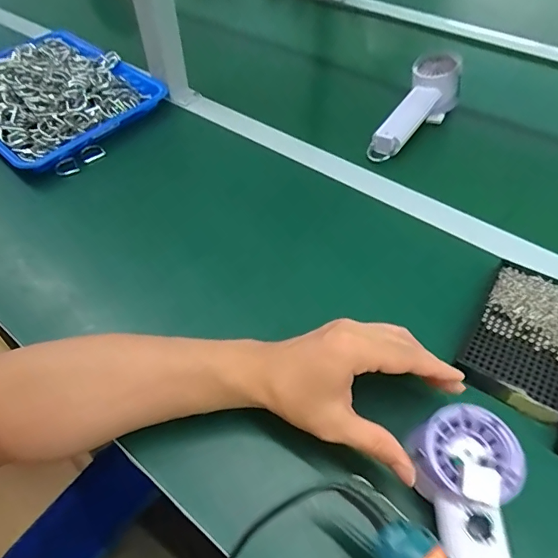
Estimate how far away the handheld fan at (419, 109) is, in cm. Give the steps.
Edge pixels: (446, 52), (384, 161)
Actual size ≈ 17.5 cm
Size in the image = √((446 - 384)² + (161 - 52)²) = 125 px
Focal length ≈ 440 px
Depth = focal length · actual size / size in the image = 440 · 17.5 / 125 = 61.6 cm
